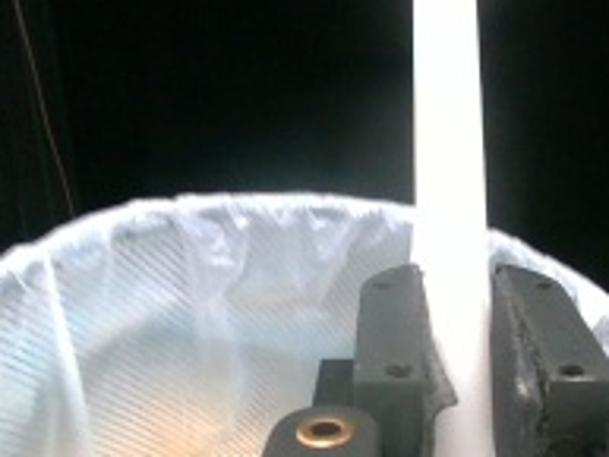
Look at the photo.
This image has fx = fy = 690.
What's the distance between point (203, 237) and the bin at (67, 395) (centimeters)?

7.8 cm

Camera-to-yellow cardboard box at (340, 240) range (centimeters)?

I don't see any yellow cardboard box in this image.

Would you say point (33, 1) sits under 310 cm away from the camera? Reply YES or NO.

YES

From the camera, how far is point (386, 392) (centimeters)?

7.5 cm

